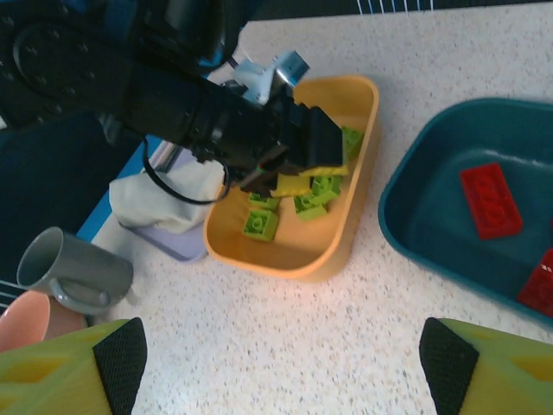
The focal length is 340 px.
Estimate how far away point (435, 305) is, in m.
0.297
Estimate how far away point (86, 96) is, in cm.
18.8
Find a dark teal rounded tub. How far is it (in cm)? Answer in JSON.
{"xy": [406, 203], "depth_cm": 32.7}
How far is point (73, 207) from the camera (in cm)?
62.2
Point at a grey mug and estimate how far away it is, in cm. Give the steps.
Location: (73, 269)
Opposite edges: (25, 251), (123, 297)
Span in the image = sqrt((123 - 25)^2 + (297 - 251)^2) = 108 px
Real span: about 13.6 cm
Depth = focal length * real span / span in the image = 340 * 13.6 / 108 = 42.8 cm
